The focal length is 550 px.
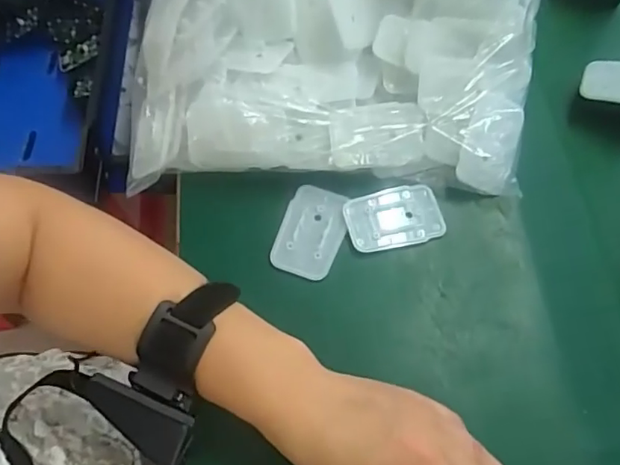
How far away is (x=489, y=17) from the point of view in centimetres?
38.8

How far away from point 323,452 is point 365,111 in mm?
228

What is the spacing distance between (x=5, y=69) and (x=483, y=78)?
572 mm

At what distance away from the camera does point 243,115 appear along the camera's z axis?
0.38 meters

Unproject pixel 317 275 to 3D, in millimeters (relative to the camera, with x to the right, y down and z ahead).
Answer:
(5, 30, 381)

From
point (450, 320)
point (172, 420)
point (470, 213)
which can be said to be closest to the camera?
point (172, 420)

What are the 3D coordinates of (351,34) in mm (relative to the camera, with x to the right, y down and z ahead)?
(31, -148, 411)

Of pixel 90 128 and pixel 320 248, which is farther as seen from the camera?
pixel 90 128

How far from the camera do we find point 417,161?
40.2 cm

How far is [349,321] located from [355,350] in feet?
0.06

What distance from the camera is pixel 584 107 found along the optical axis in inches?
17.78

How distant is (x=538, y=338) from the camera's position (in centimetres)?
35.8

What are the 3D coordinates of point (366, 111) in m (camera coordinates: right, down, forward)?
(0.040, -0.085, 0.388)

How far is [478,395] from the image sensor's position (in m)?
0.35

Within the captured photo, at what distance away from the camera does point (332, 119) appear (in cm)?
38.2

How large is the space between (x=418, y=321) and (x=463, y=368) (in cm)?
4.1

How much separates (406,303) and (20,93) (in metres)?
0.55

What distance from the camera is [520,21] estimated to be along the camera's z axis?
389mm

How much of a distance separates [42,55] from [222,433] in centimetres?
54.4

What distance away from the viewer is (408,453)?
0.27 meters

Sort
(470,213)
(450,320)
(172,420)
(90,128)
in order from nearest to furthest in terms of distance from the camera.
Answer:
1. (172,420)
2. (450,320)
3. (470,213)
4. (90,128)

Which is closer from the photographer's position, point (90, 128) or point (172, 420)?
point (172, 420)

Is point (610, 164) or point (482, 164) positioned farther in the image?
point (610, 164)
